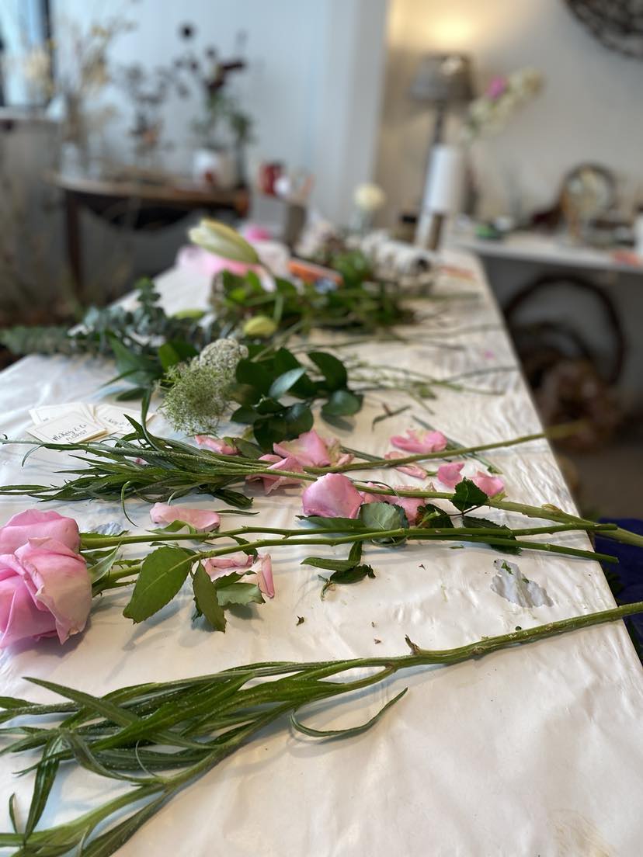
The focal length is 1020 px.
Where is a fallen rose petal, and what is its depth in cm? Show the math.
Pixel: (184, 516)
Endpoints: (149, 511), (220, 522)
Apparent size = √((220 − 149)² + (522 − 511)²) = 72 px
Real size ≈ 5.7 cm
Depth = focal length × real size / apparent size = 1020 × 5.7 / 72 = 80.8 cm
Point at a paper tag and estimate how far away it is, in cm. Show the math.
Pixel: (67, 429)
Endpoints: (28, 431), (104, 427)
Apparent size = √((104 − 28)² + (431 − 427)²) = 76 px
Real size ≈ 6.8 cm
Depth = focal length × real size / apparent size = 1020 × 6.8 / 76 = 91.3 cm
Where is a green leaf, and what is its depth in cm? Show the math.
Pixel: (158, 582)
Endpoints: (131, 619), (182, 548)
Apparent size = √((182 − 131)² + (619 − 548)²) = 87 px
Real size ≈ 6.2 cm
Depth = focal length × real size / apparent size = 1020 × 6.2 / 87 = 72.7 cm
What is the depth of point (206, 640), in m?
0.732
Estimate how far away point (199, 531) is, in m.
0.800
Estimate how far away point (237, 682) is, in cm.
68.8
